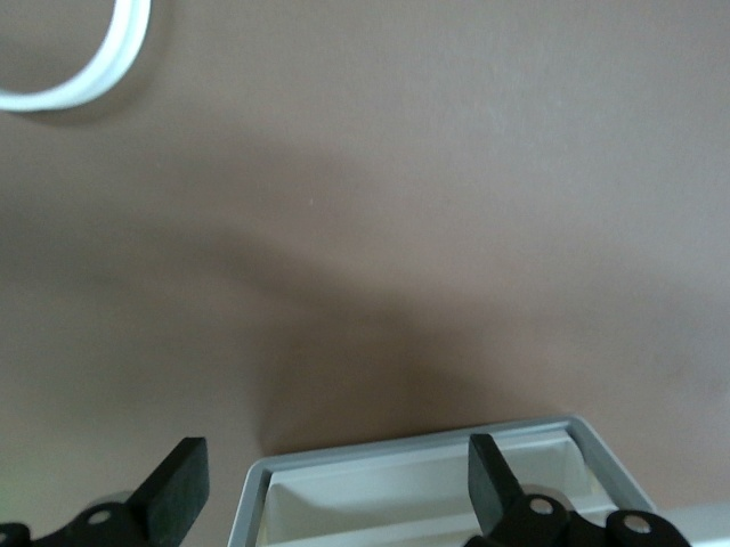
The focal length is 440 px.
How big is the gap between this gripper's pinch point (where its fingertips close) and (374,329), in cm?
17.5

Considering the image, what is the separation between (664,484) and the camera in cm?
40.7

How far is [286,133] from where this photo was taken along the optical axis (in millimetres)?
284

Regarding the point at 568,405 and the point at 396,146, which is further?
the point at 568,405

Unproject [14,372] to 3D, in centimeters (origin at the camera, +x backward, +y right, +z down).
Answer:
(-33.9, -27.4, 7.2)

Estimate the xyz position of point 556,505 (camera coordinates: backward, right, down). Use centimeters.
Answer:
(-10.4, 4.4, 5.4)

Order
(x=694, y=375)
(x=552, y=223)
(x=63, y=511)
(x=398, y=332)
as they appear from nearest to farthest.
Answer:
(x=552, y=223) < (x=398, y=332) < (x=694, y=375) < (x=63, y=511)

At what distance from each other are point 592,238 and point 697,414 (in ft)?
0.659

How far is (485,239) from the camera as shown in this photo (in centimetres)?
31.5

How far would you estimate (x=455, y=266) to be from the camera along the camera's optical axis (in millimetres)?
321

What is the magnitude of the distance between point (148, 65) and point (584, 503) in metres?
0.398

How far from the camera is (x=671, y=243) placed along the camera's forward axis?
321 mm

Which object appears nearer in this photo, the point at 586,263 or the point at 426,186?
the point at 426,186

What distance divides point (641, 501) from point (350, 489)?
0.678ft

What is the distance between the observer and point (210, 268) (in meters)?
0.315

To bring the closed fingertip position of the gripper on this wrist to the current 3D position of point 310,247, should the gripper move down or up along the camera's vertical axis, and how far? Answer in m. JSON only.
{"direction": "up", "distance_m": 0.084}

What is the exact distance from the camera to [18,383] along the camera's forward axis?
1.123 ft

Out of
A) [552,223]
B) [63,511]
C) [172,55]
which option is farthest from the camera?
[63,511]

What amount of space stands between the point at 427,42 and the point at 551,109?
91 mm

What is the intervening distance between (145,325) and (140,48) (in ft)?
0.616

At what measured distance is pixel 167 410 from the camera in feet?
1.172

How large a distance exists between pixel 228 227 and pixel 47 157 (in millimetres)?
121

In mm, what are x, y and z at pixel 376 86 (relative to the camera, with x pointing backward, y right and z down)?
(-276, 5, -121)

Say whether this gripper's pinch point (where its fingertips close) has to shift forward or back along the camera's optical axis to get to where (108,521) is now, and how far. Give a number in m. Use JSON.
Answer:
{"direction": "back", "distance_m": 0.063}

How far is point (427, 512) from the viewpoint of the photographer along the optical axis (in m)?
0.355

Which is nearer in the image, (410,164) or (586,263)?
(410,164)

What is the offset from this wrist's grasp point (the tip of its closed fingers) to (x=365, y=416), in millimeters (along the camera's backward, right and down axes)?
(-202, 8, 52)
